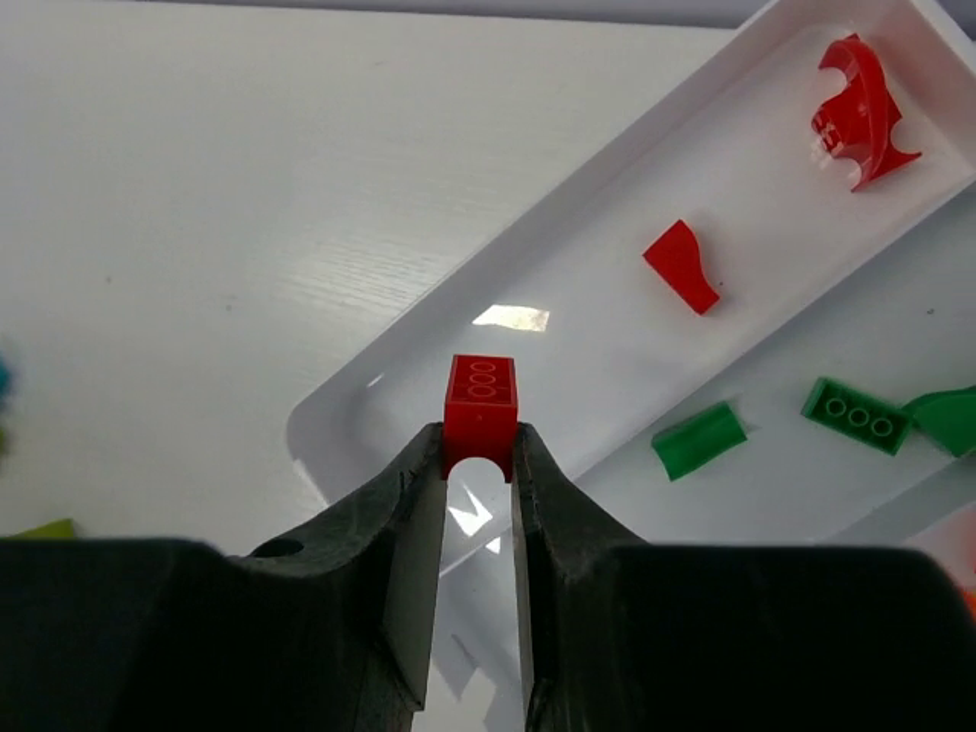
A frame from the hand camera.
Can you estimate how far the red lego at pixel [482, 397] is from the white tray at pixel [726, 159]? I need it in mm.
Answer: 153 millimeters
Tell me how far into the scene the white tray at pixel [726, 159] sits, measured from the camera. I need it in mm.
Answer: 226 millimeters
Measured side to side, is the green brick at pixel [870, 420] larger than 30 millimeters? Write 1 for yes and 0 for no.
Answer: 0
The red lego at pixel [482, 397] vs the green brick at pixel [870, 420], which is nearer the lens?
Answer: The red lego
